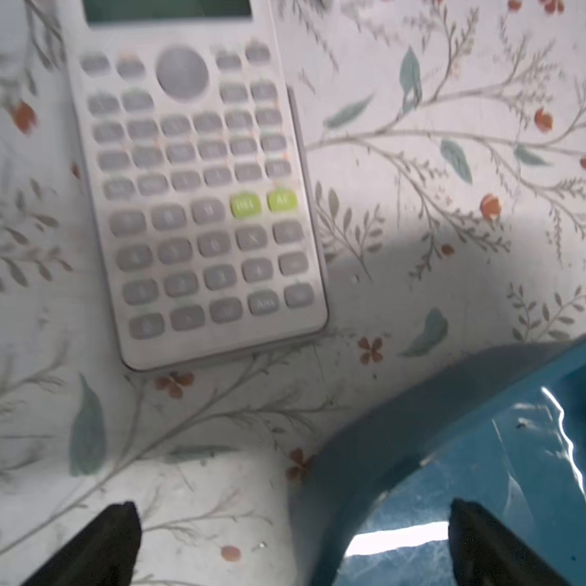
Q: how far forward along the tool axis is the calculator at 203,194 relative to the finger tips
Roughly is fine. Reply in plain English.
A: The calculator at 203,194 is 7 centimeters ahead.
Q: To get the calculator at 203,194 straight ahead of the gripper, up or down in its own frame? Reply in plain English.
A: Go up.
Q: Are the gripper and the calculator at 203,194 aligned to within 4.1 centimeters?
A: No.
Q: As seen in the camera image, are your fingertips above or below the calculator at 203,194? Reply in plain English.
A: In the camera image, the fingertips are below the calculator at 203,194.
